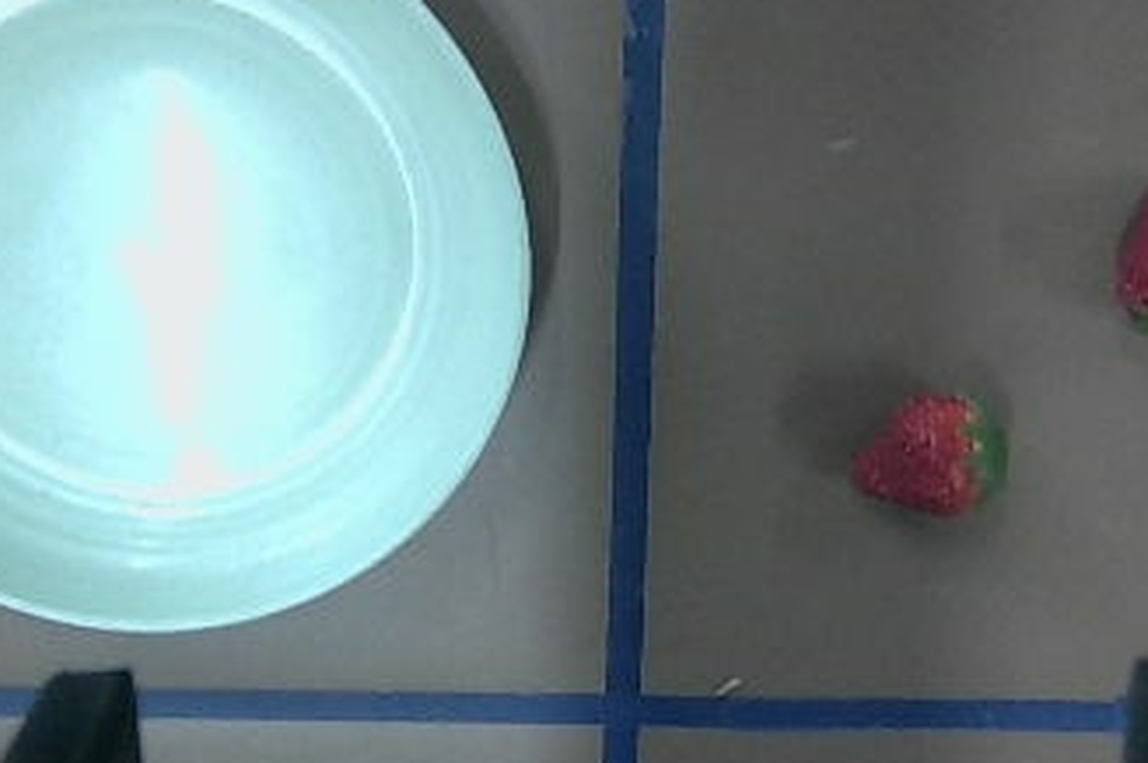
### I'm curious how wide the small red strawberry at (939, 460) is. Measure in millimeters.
about 30 mm

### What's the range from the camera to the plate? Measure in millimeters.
about 425 mm

